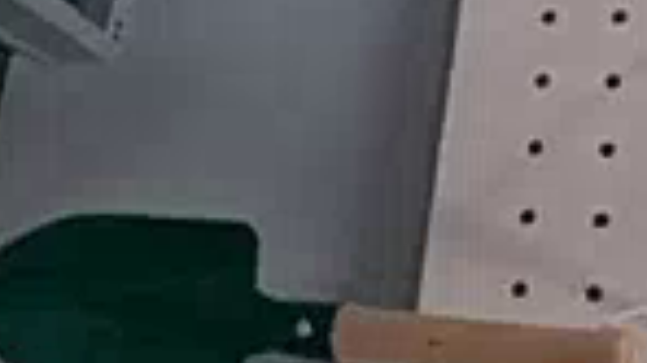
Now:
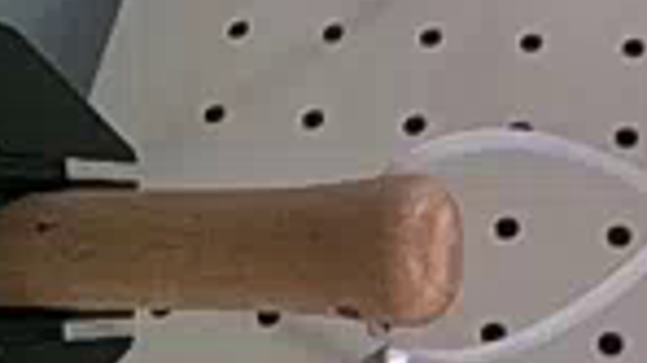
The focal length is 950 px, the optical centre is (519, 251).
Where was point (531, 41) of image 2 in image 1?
out of view
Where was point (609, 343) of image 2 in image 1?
out of view
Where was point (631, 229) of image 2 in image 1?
out of view
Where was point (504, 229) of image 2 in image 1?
out of view
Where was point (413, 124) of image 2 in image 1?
out of view
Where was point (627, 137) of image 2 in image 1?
out of view
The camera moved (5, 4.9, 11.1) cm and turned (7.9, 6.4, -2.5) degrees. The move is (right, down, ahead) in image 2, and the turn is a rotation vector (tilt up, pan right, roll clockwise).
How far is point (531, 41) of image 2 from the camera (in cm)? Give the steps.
Match in image 1: out of view, so can't triangulate
Depth ~ 26.9 cm
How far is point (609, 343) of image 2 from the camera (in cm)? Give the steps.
Match in image 1: out of view, so can't triangulate
Depth ~ 23.3 cm
